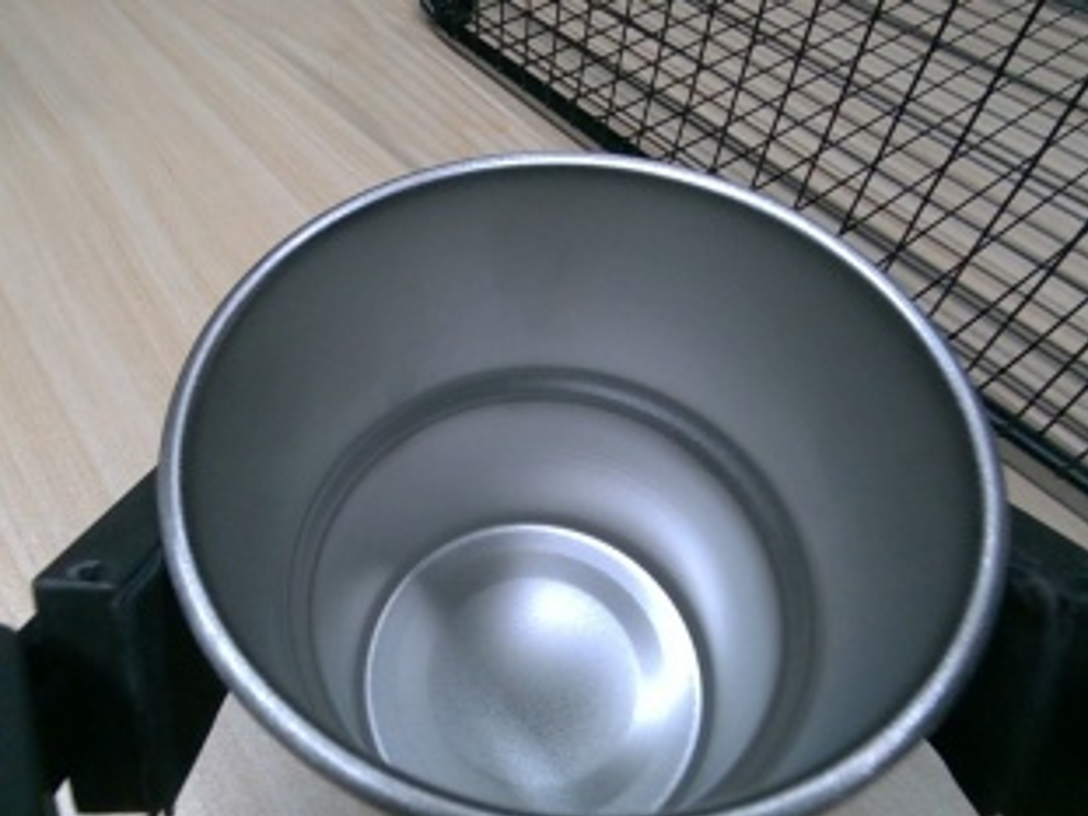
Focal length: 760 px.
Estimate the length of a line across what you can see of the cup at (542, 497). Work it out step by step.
Real size ≈ 6.7 cm
Edge pixels: (159, 497), (998, 497)
Size in the image = 998 − 159 = 839 px
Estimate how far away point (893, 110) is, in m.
0.24
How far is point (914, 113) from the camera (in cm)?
23.6
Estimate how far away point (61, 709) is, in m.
0.06
